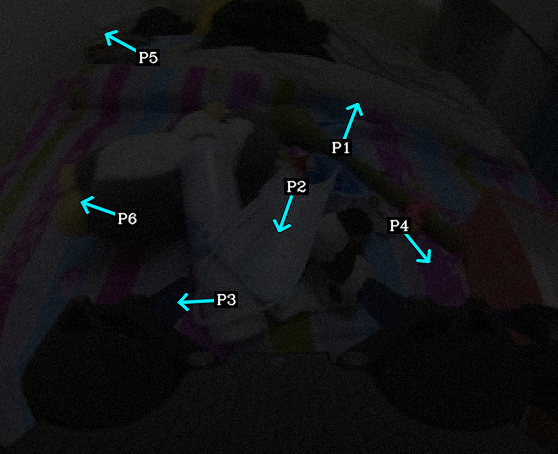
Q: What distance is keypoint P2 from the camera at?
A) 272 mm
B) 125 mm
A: A
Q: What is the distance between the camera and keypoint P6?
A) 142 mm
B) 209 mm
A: B
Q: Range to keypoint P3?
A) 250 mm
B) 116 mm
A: B
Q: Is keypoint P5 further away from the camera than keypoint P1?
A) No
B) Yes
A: B
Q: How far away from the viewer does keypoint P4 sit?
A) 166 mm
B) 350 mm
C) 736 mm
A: B
